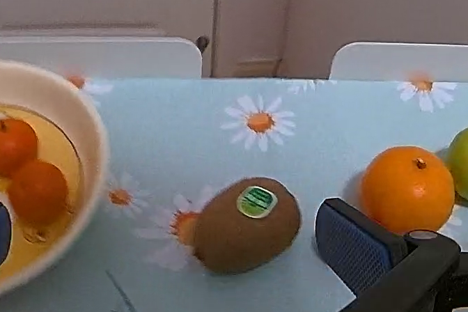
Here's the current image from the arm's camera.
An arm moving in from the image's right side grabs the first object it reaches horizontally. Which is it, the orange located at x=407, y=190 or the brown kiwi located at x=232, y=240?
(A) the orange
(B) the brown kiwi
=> A
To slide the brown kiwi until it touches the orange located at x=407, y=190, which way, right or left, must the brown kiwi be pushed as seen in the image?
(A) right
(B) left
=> A
